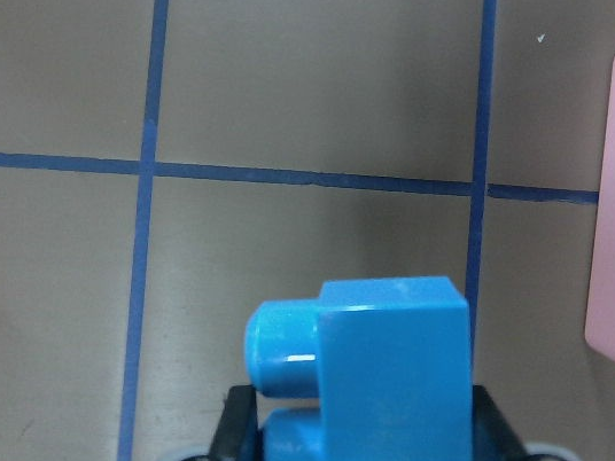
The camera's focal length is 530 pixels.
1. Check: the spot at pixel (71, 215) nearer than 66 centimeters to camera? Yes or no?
Yes.
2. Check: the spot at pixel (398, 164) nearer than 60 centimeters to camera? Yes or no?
Yes.
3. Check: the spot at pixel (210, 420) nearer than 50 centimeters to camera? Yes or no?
Yes.
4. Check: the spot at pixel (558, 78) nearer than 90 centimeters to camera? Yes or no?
Yes.
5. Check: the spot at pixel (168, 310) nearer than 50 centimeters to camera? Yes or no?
Yes.
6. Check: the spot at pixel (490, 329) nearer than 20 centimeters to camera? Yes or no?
No.
